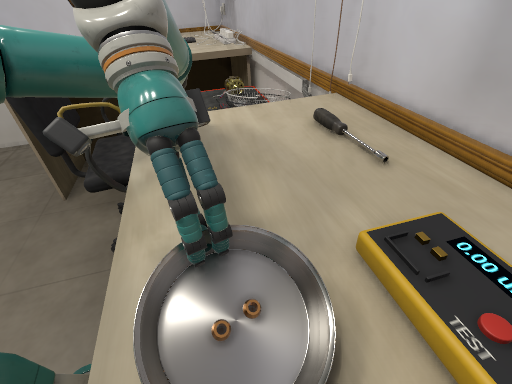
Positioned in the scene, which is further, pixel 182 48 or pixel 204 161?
pixel 182 48

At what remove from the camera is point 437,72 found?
0.505 m

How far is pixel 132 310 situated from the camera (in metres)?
0.275

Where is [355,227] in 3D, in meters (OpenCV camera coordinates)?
(0.130, 0.046, 0.353)

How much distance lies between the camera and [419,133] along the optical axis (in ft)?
1.794

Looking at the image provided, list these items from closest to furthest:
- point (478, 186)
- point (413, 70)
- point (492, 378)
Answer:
point (492, 378) → point (478, 186) → point (413, 70)

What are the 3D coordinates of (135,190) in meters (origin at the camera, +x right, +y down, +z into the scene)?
(-0.200, -0.002, 0.449)

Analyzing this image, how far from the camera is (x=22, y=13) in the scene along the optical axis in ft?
6.969

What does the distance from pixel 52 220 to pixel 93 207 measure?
0.234 metres

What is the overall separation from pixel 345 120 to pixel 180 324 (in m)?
0.571

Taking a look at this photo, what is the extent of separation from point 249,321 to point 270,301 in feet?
0.082

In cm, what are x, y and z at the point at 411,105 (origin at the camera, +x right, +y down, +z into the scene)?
(33.3, -18.5, 57.9)

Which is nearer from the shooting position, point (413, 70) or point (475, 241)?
point (475, 241)

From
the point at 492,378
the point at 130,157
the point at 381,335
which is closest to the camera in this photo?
the point at 492,378

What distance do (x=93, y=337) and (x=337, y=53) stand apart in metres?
1.365

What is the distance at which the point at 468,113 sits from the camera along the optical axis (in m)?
0.464

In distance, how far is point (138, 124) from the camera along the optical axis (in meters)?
0.198

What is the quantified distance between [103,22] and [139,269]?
0.810ft

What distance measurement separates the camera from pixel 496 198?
384mm

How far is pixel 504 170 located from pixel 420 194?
0.138 meters

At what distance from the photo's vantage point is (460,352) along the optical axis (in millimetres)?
201

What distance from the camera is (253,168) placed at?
48.6 centimetres

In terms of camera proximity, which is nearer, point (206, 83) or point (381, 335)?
point (381, 335)
